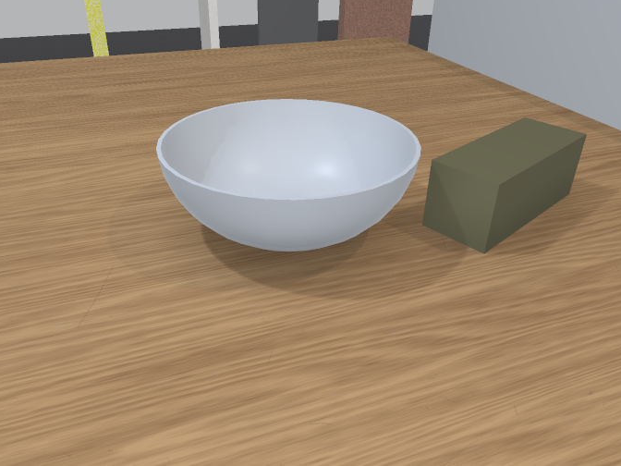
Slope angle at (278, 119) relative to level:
71°
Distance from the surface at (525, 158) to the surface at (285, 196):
0.186m
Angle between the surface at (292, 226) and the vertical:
21°
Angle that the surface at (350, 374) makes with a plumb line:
90°
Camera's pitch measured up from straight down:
58°
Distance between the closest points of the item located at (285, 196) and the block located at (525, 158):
0.012m
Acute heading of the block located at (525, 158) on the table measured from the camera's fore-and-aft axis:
45°
